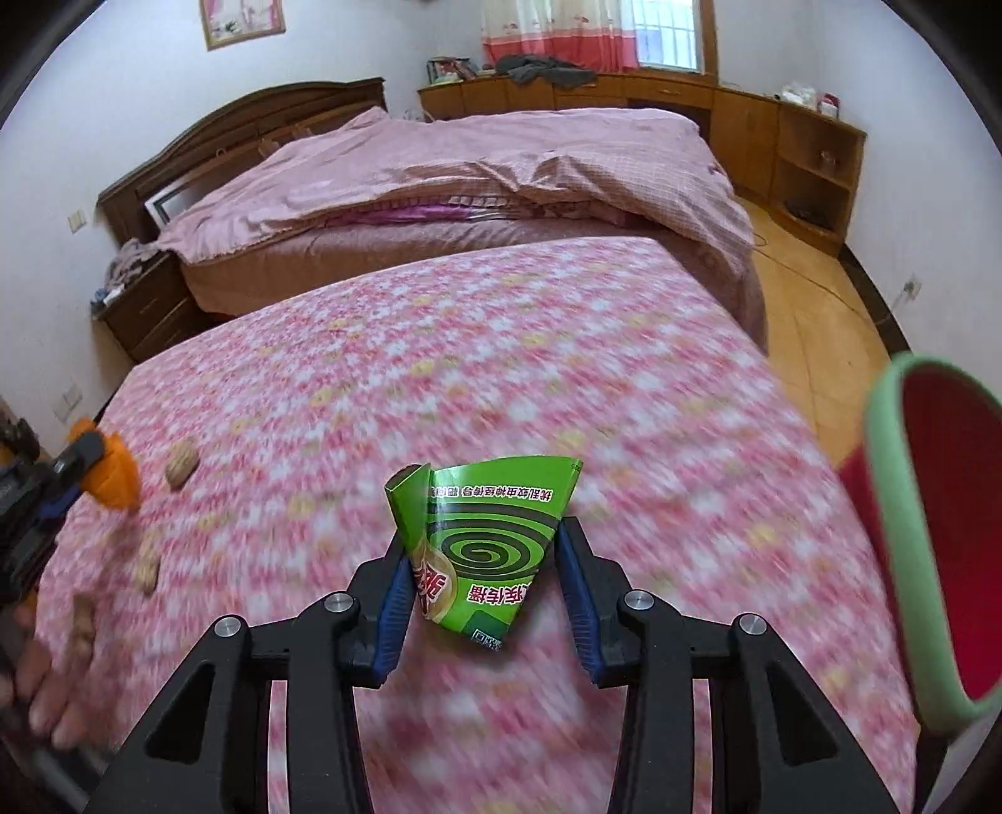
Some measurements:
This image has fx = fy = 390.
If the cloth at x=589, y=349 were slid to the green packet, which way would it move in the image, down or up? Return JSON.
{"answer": "down"}
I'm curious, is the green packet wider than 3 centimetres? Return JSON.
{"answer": true}
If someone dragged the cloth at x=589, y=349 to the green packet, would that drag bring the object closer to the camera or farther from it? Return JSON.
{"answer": "closer"}
